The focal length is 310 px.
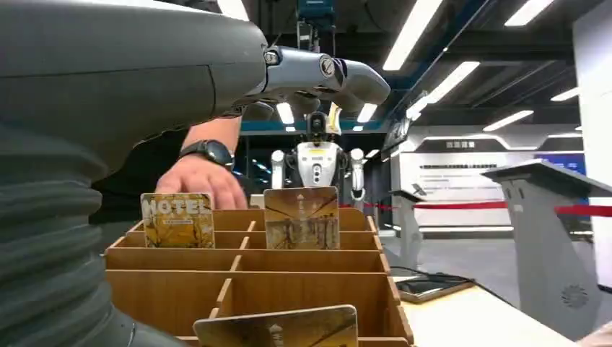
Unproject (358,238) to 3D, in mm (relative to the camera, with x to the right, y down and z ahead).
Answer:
(38, 45, 227)

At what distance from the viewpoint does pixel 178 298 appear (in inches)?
7.23

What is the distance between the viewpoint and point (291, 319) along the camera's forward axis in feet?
0.315

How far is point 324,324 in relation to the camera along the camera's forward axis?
3.84 inches

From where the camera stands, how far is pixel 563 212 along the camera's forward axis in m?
1.027

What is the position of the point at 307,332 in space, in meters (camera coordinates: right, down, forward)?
(0.001, 0.049, 0.098)

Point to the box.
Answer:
(303, 262)

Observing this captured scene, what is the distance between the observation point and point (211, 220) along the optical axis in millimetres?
219

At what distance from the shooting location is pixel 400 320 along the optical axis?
0.476 feet

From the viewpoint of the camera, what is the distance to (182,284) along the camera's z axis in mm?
184

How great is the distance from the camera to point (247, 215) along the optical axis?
0.254 m

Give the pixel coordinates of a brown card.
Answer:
(301, 217)
